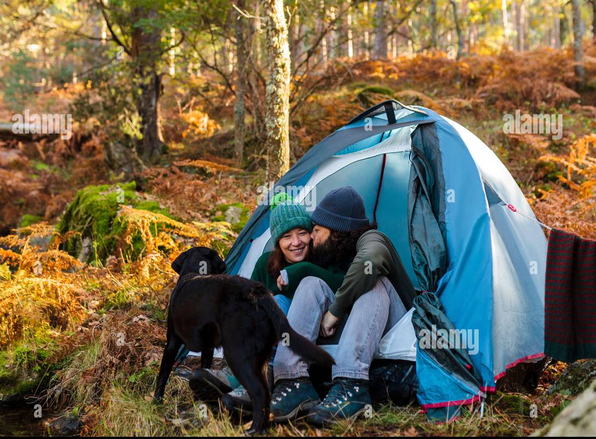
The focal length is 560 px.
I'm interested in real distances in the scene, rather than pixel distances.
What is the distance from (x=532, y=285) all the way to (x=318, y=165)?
1817 millimetres

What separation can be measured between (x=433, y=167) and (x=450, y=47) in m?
9.88

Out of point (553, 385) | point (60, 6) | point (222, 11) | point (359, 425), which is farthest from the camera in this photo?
point (60, 6)

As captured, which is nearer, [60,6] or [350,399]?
[350,399]

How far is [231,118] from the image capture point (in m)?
12.3

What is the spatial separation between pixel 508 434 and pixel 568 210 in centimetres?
428

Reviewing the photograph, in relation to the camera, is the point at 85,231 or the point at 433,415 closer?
the point at 433,415

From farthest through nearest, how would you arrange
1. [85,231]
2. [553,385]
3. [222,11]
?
[222,11]
[85,231]
[553,385]

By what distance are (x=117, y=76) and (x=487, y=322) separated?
9061mm

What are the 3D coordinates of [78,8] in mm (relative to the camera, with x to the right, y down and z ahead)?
(-8148, -7820, 20545)

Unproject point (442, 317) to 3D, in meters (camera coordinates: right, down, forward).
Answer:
(0.88, 0.60, 3.42)

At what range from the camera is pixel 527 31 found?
33915 mm

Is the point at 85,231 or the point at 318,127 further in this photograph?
the point at 318,127

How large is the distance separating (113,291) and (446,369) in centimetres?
344

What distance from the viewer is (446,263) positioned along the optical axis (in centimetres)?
375

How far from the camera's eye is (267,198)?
4.41 m

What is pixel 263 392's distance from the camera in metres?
2.87

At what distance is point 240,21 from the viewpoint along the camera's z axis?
8772mm

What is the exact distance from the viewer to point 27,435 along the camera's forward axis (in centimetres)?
379

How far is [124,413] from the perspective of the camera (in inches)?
139

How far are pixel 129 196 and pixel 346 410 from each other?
5077mm

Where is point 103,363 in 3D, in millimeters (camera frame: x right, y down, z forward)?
(-1494, 1104, 4249)

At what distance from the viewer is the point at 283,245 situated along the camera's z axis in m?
3.95
